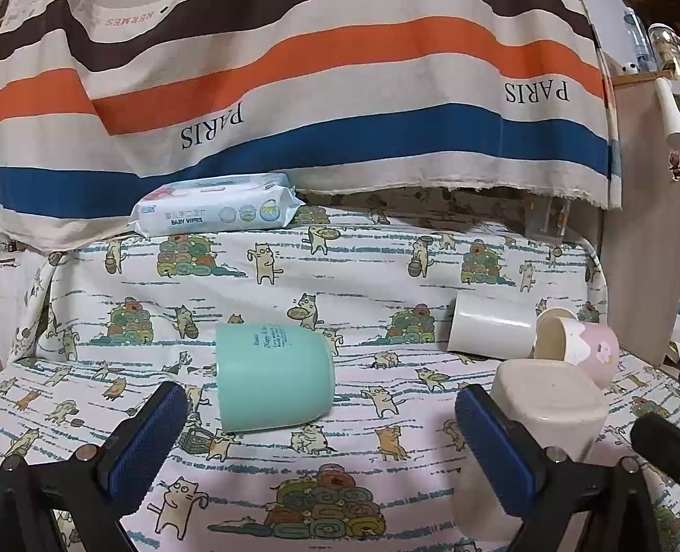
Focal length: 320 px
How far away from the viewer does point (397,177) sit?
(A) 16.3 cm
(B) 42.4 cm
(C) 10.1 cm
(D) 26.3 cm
(B) 42.4 cm
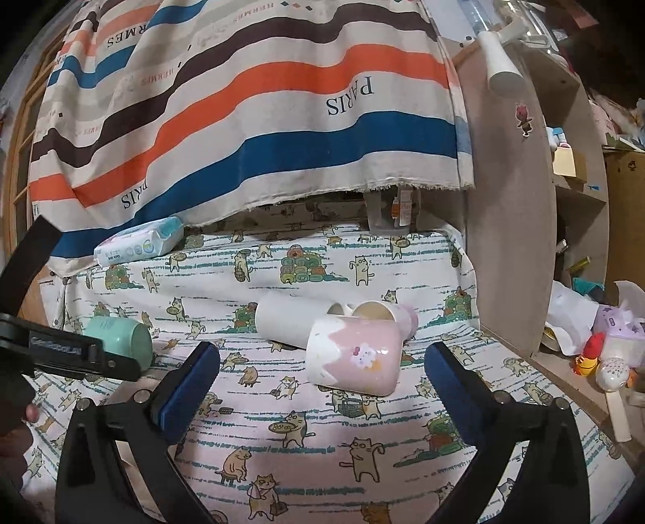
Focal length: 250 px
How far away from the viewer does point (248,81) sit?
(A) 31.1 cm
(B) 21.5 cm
(A) 31.1 cm
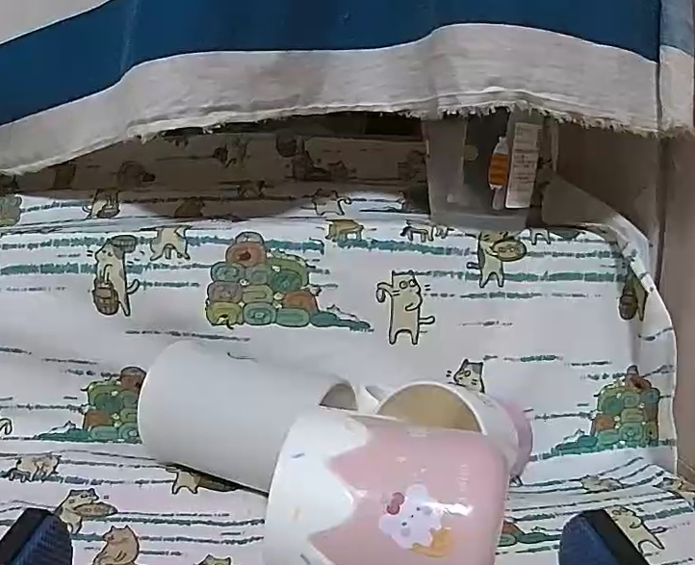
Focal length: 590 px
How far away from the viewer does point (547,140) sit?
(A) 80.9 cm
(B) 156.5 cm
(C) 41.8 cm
(C) 41.8 cm
